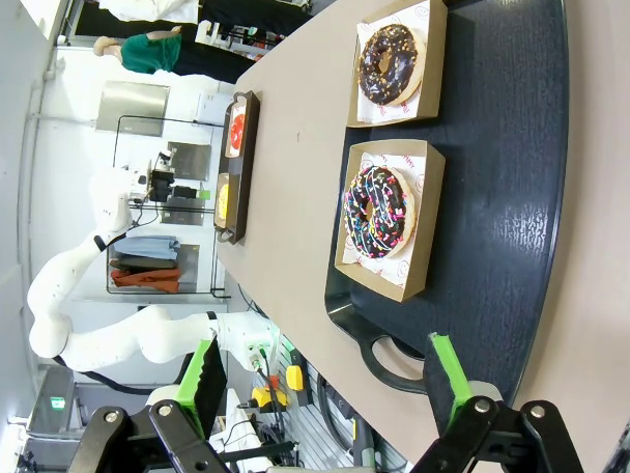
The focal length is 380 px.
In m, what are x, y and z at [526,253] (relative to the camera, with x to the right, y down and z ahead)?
(0.156, 0.012, 0.247)

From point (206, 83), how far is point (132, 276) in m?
2.469

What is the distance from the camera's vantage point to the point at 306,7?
2.626m

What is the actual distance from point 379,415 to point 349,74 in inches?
17.46

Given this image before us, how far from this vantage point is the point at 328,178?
1.744 ft

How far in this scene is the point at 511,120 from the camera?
0.261 m

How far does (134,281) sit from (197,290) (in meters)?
0.814

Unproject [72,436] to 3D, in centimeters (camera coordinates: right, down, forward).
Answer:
(-258.7, 210.0, 299.3)

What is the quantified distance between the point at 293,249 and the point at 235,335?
52.6cm

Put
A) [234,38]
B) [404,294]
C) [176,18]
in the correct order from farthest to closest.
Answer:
[234,38] → [176,18] → [404,294]

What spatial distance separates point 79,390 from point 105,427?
5273 millimetres

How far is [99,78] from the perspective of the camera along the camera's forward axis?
3.611 m

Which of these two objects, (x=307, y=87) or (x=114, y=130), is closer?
(x=307, y=87)

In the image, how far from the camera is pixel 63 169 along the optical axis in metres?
3.608

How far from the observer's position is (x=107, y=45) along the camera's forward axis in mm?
2328

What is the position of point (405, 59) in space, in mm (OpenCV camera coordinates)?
(90, -176, 340)

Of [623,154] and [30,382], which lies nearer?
[623,154]

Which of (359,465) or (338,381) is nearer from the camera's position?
(338,381)

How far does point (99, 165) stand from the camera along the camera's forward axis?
3789mm

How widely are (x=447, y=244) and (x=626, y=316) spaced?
0.172 meters

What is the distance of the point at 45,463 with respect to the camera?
2400mm

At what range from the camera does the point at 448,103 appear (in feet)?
1.064

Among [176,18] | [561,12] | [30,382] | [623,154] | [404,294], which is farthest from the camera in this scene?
[30,382]
